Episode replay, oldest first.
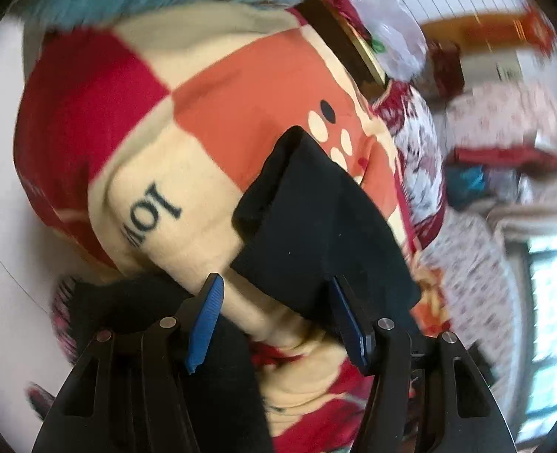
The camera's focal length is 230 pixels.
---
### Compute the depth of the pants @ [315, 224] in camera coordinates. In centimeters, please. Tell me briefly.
Maybe 15.4 centimetres.

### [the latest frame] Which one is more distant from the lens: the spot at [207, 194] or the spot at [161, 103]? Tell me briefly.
It would be the spot at [207, 194].

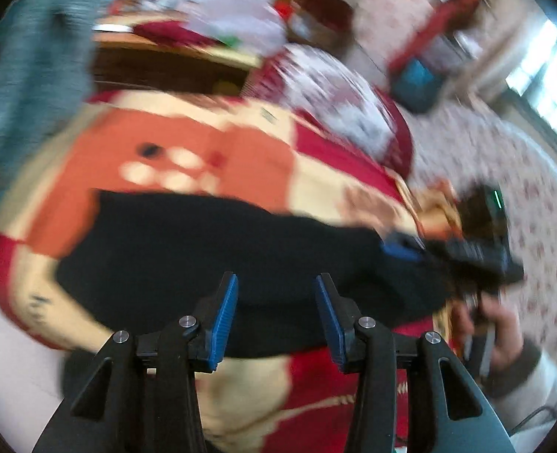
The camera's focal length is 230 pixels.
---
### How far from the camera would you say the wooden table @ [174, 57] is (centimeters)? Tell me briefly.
Approximately 51.1 centimetres.

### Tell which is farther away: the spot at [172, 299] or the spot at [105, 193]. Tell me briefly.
That's the spot at [105, 193].

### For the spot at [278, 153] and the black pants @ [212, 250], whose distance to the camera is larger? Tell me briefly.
The spot at [278, 153], I'd say.

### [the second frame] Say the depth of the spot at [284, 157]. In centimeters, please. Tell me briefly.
32.1 centimetres or so.

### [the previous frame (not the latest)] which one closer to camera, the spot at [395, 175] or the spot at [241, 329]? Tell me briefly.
I'd say the spot at [241, 329].

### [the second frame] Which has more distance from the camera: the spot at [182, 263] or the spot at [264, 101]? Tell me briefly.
The spot at [264, 101].

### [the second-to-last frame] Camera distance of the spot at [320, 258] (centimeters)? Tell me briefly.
The depth is 14.9 centimetres.

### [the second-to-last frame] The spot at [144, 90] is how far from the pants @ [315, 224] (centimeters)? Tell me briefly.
Just about 13.6 centimetres.

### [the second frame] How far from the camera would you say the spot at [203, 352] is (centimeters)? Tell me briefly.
Around 6.5 centimetres.

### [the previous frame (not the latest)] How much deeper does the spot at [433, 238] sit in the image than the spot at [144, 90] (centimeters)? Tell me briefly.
Approximately 57.8 centimetres.

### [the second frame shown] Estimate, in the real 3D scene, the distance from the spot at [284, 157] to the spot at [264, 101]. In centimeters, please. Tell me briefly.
About 23.0 centimetres, straight-line.

